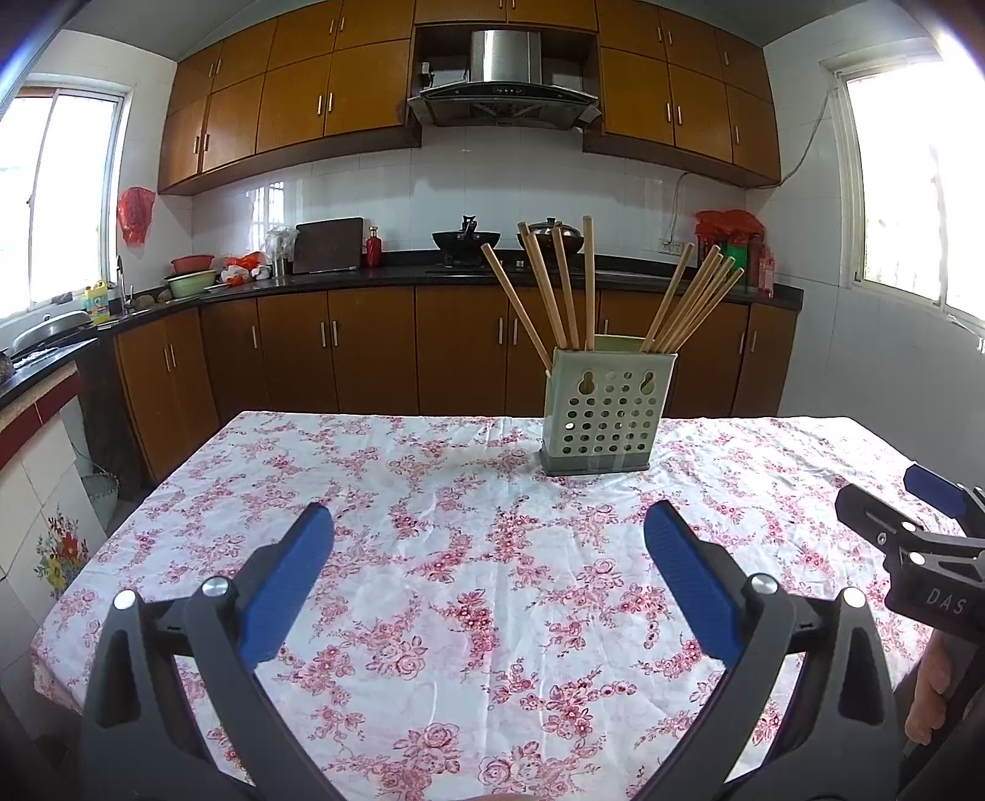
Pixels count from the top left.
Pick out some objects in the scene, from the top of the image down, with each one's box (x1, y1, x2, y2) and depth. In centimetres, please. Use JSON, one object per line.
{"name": "wooden chopstick", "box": [518, 222, 568, 350], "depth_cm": 27.9}
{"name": "wooden cabinet", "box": [416, 287, 509, 416], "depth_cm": 145.2}
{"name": "wooden cabinet", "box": [328, 287, 418, 415], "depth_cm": 144.3}
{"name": "wooden cabinet", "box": [257, 292, 339, 413], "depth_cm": 148.1}
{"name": "wooden cabinet", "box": [201, 299, 270, 425], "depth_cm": 142.0}
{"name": "wooden cabinet", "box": [733, 304, 797, 417], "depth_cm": 146.0}
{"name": "floral tablecloth", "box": [33, 413, 957, 801], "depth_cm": 22.2}

